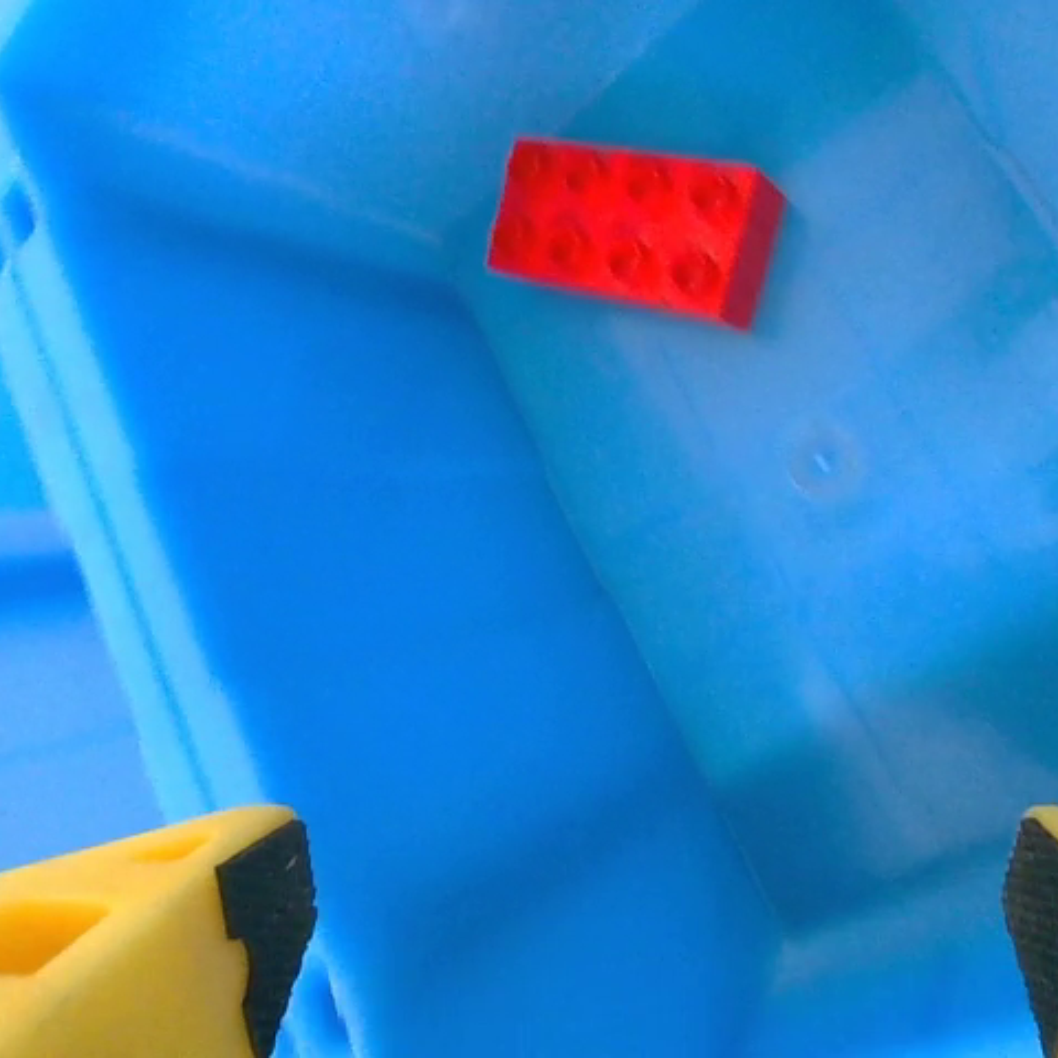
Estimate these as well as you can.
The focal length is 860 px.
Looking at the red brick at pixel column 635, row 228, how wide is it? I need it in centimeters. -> About 3.3 cm
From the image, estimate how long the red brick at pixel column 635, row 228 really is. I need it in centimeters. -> About 6.5 cm
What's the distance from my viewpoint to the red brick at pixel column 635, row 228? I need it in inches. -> About 7.4 in
